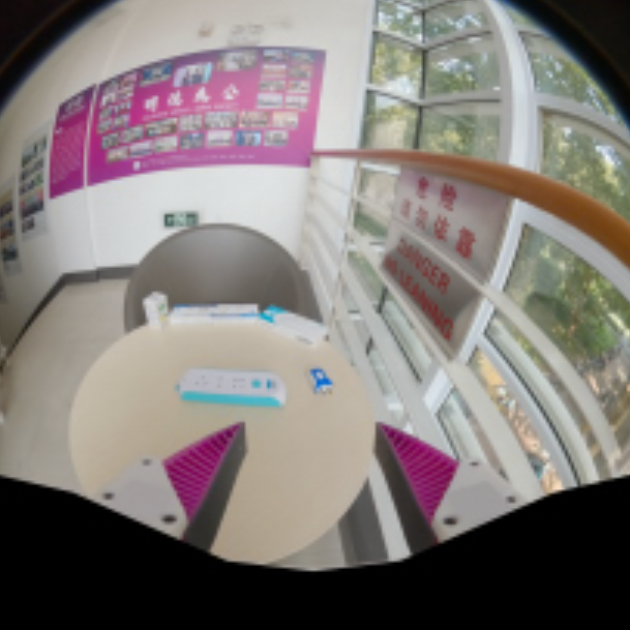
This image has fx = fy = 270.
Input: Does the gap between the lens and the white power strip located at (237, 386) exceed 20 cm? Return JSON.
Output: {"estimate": true}
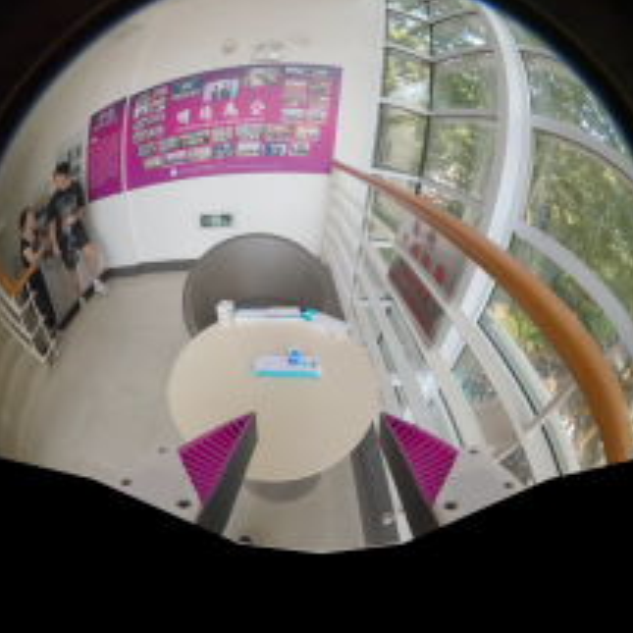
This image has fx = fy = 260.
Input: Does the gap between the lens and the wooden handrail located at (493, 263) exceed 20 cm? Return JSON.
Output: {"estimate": true}
